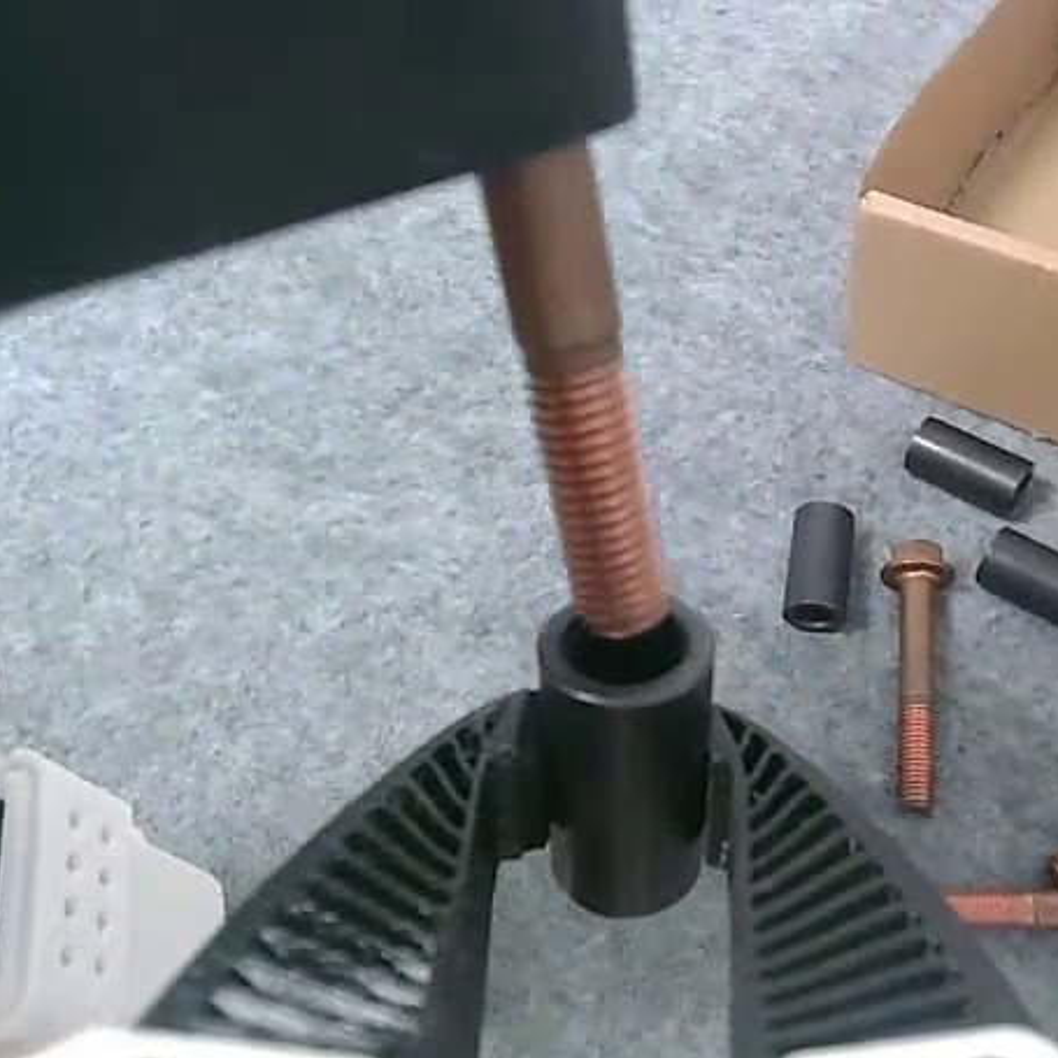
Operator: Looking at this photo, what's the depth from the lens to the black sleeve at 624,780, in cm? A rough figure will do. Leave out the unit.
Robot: 12
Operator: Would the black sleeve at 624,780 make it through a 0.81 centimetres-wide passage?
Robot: nope
